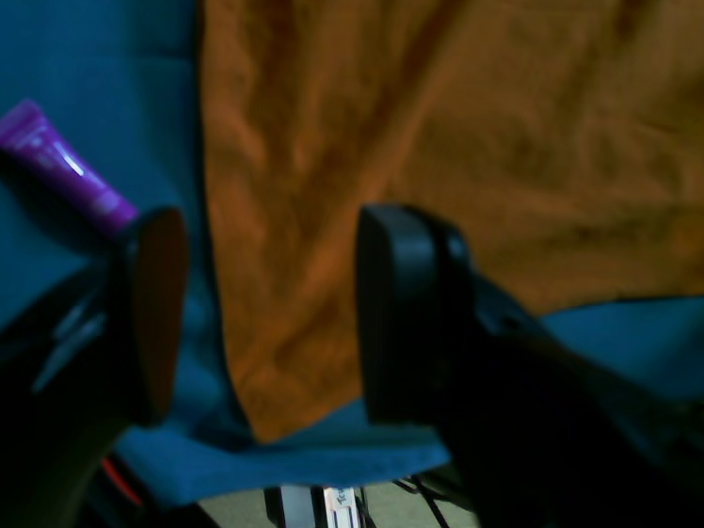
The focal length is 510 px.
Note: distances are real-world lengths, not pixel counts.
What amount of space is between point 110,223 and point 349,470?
14.8cm

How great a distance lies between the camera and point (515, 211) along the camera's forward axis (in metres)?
0.28

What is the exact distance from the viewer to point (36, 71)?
202 mm

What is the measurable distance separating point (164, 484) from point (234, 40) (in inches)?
7.55

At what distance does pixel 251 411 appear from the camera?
21.7 centimetres

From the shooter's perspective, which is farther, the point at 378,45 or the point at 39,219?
the point at 378,45

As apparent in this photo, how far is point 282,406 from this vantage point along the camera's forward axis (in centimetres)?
22.2

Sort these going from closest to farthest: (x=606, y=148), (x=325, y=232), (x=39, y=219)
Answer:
(x=39, y=219), (x=325, y=232), (x=606, y=148)

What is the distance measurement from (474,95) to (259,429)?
0.650 ft

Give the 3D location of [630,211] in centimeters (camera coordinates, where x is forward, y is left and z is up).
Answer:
(30.3, -15.0, 2.8)

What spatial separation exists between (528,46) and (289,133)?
0.473ft

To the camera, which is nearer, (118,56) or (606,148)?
(118,56)

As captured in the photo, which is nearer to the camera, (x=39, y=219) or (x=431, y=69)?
(x=39, y=219)

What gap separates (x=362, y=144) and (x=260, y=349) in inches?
4.32

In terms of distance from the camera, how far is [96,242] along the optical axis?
0.20 metres

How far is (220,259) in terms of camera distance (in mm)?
220

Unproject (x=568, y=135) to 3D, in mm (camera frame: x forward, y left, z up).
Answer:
(294, -114, 69)

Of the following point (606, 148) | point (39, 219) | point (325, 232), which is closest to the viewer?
point (39, 219)

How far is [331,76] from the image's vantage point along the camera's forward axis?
0.25 m

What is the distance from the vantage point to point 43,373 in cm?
6.5

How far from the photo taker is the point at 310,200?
0.784 ft

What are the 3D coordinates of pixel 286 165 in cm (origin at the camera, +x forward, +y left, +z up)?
(23.7, 3.1, 4.5)

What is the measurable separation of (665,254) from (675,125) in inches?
2.99
